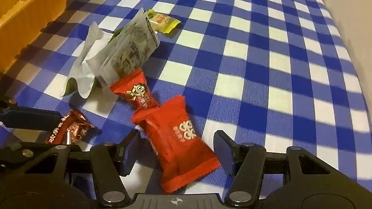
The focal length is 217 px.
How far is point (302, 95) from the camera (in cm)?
20.2
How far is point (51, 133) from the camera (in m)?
0.158
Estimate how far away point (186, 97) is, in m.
0.198
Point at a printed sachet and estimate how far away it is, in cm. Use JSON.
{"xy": [131, 51], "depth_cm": 18.7}
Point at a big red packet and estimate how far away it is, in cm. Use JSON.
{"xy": [180, 143], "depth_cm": 14.7}
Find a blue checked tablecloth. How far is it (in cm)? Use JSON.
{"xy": [249, 5], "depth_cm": 30.8}
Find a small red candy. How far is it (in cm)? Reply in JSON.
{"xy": [138, 93], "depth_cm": 17.4}
